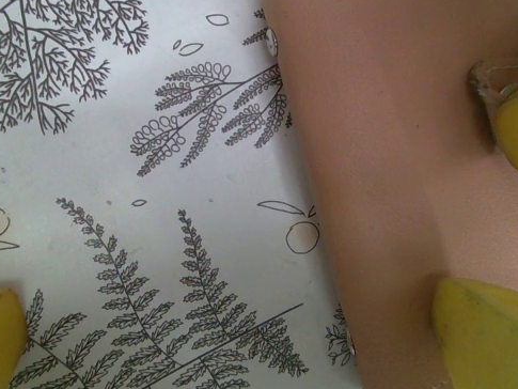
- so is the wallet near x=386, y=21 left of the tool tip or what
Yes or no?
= No
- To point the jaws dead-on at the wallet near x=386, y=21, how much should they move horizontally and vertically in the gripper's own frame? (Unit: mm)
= 36 to the right and 57 up
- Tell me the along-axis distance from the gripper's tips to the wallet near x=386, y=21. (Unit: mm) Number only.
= 27
